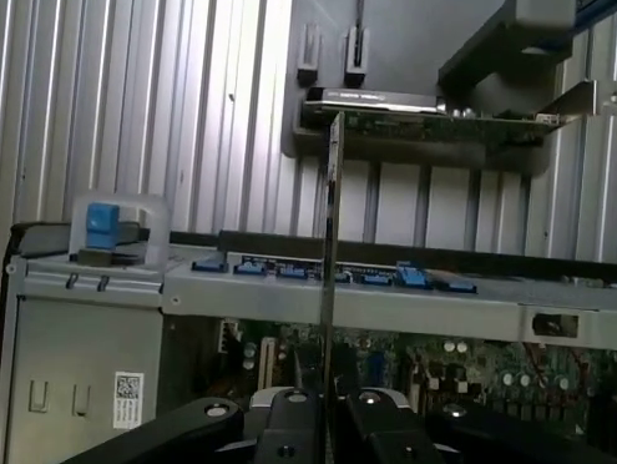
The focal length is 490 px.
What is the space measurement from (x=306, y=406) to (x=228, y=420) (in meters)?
0.02

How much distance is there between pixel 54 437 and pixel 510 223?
13.30 inches

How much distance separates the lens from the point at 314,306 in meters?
0.21

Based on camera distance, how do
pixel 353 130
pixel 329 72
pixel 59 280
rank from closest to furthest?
pixel 59 280
pixel 353 130
pixel 329 72

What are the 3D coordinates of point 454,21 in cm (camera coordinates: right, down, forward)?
(11.2, -16.2, 37.7)

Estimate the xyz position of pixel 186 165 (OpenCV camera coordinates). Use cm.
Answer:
(-9.6, -5.2, 38.0)

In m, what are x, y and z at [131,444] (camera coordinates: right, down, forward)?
(-0.032, 0.038, 0.087)

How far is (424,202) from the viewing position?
388 mm

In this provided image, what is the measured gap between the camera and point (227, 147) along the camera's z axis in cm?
38.2

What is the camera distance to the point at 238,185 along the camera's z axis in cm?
38.2

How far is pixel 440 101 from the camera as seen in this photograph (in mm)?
309

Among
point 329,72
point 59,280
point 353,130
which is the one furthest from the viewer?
point 329,72

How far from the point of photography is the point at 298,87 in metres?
0.38

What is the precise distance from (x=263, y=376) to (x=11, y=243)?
0.649 feet

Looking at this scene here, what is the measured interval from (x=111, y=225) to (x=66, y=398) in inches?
3.17

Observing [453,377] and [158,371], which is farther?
[453,377]

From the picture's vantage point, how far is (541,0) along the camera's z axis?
24.1 cm

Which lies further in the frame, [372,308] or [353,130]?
[353,130]

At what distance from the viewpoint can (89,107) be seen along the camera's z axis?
1.233 feet

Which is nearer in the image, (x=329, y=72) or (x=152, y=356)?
(x=152, y=356)

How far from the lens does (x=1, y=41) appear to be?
0.37m

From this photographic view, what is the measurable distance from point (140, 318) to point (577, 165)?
0.35 meters

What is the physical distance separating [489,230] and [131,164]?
285 mm
